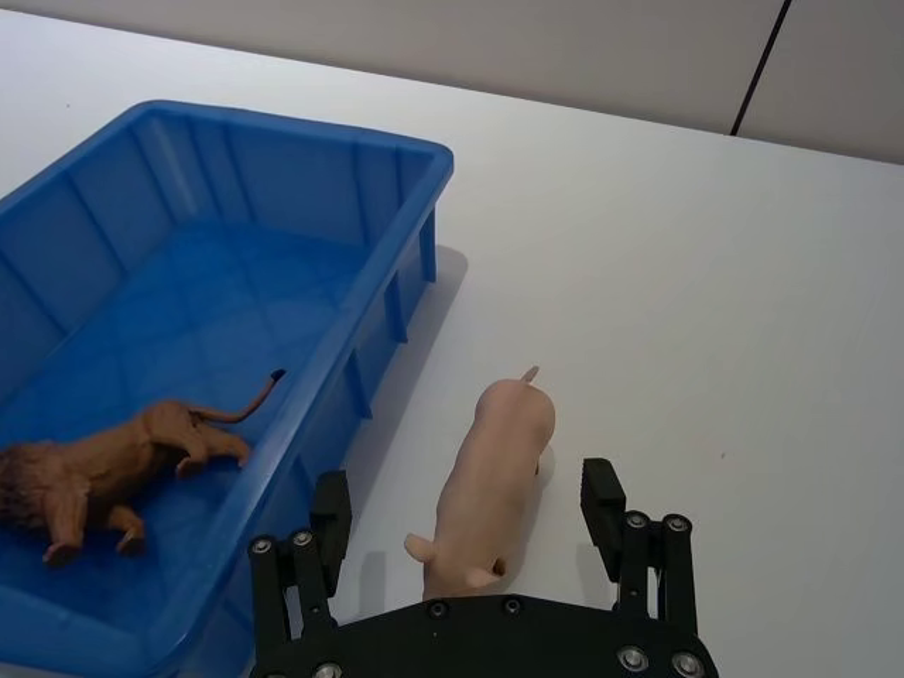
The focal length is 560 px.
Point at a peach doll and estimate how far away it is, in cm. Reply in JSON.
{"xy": [492, 480], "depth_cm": 18.1}
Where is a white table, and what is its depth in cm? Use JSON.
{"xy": [706, 283], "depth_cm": 30.8}
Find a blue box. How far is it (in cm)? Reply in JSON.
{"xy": [417, 197], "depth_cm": 24.1}
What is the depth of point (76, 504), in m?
0.183
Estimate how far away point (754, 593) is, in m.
0.201
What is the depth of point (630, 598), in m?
0.130
